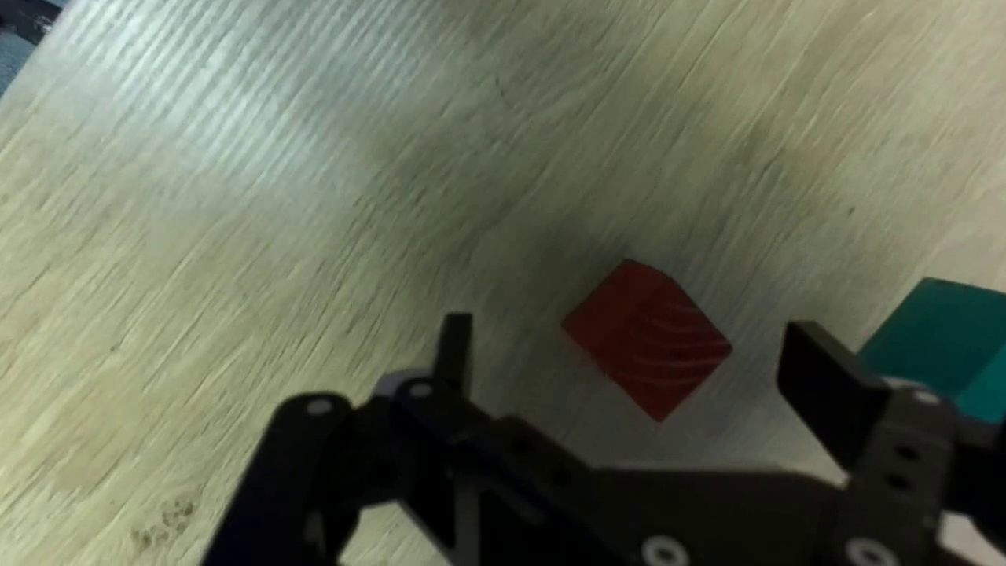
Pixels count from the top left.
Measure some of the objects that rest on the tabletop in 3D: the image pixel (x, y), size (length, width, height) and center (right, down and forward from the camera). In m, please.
1. red wooden cube: [639, 326], [0.041, 0.037, 0.039], [0.050, 0.018, 0.213] m

